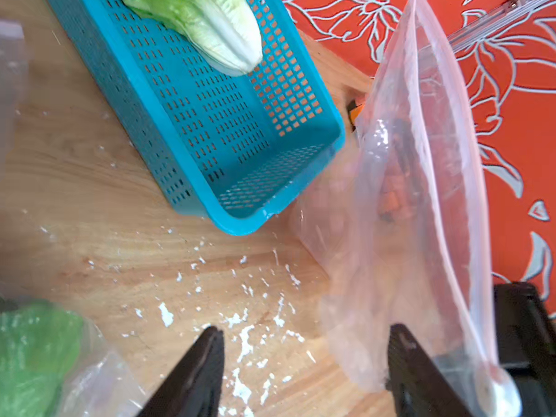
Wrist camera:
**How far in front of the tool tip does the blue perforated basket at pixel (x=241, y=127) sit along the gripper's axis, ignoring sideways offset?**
34.4 cm ahead.

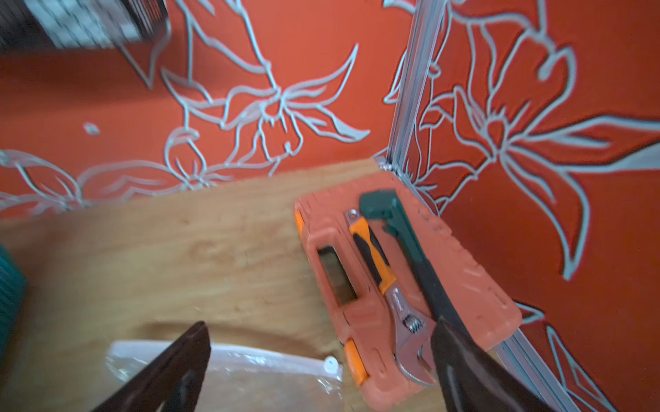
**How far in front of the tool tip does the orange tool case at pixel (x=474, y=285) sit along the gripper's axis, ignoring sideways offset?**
13.7 cm ahead.

